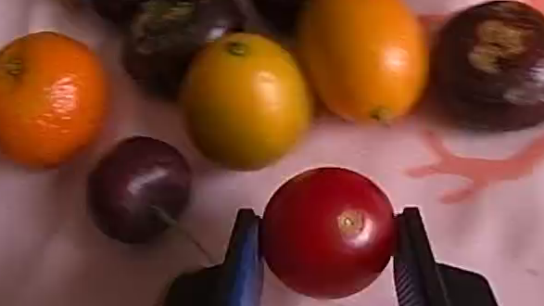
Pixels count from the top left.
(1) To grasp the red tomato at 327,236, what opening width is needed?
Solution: 2.7 cm
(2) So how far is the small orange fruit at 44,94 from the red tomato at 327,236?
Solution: 9.9 cm
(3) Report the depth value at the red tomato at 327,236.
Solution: 10.8 cm
